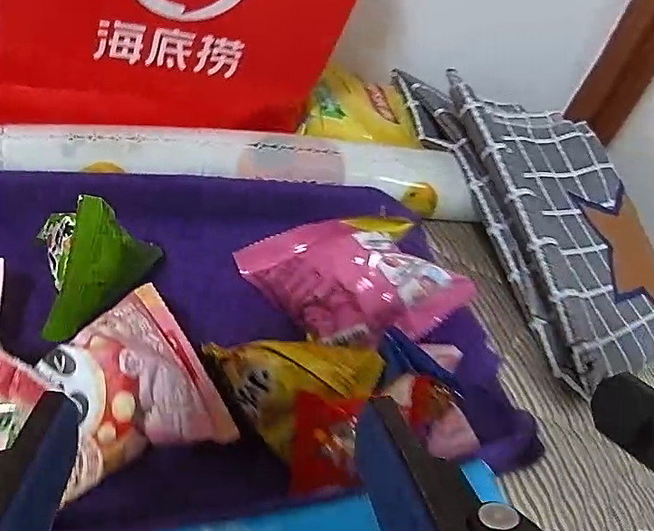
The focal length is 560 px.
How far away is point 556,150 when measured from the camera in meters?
0.568

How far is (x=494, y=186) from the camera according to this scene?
45.7 cm

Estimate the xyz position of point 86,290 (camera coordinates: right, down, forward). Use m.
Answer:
(-0.109, 0.012, 0.237)

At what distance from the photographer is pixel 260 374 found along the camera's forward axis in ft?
0.745

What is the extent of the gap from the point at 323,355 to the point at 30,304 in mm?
151

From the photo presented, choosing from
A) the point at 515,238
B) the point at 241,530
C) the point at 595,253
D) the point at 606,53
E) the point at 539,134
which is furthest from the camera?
the point at 606,53

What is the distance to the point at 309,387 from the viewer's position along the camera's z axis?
0.236 meters

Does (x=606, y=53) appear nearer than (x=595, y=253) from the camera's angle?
No

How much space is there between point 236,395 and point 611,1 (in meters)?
0.653

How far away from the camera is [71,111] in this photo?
0.331 m

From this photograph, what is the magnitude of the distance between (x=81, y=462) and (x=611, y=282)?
1.581 feet

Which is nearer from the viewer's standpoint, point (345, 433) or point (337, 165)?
point (345, 433)

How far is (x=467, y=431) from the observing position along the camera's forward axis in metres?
0.289

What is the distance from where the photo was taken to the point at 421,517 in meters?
0.081

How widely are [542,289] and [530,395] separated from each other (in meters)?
0.086

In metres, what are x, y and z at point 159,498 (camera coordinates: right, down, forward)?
(-0.067, 0.099, 0.212)

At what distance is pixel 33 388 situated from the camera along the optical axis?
0.180m

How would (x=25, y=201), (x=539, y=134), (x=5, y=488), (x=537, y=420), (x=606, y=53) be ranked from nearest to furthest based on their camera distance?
(x=5, y=488)
(x=25, y=201)
(x=537, y=420)
(x=539, y=134)
(x=606, y=53)

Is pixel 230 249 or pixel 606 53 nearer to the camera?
pixel 230 249

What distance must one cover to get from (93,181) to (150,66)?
91mm

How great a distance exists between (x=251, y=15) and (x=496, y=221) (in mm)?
256

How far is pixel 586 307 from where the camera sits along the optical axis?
1.399ft

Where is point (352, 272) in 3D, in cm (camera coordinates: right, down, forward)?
(1.3, 0.4, 28.0)
